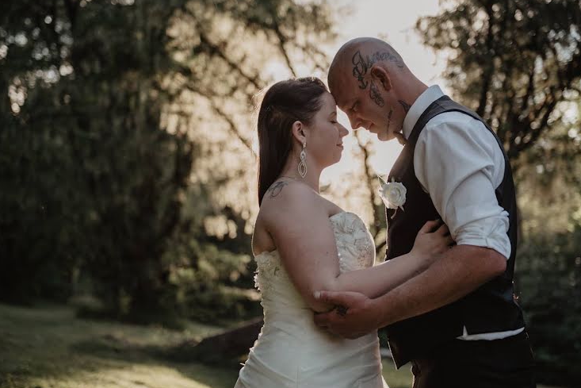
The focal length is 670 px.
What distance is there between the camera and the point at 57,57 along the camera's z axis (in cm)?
868

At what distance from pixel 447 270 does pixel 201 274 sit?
1183 centimetres

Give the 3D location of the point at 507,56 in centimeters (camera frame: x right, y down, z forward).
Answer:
(250, -158, 768)

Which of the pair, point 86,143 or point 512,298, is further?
point 86,143

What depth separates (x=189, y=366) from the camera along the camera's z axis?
9.53 meters

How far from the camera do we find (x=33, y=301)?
1741 centimetres

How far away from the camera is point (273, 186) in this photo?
255cm

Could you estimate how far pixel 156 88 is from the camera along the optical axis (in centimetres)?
991

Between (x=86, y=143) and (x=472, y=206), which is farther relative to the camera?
(x=86, y=143)

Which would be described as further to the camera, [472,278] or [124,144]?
[124,144]

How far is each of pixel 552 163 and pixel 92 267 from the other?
931cm

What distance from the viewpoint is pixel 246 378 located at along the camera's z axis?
2573 millimetres

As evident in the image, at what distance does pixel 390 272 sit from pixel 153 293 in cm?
1216

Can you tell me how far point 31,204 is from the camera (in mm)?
8820

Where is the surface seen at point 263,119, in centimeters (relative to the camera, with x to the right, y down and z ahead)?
(-11, -31, 277)

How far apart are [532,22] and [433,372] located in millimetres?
5985

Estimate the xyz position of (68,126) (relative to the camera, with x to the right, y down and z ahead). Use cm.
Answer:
(-287, -87, 874)

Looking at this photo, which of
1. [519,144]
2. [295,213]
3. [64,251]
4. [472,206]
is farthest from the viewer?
[64,251]

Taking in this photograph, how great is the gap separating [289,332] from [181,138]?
917cm

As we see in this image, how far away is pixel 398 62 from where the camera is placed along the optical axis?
2536 mm

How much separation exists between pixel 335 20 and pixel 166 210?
5.84m

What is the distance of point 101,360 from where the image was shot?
866cm

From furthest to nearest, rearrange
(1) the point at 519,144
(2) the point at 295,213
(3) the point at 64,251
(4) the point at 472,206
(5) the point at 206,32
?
1. (3) the point at 64,251
2. (5) the point at 206,32
3. (1) the point at 519,144
4. (2) the point at 295,213
5. (4) the point at 472,206
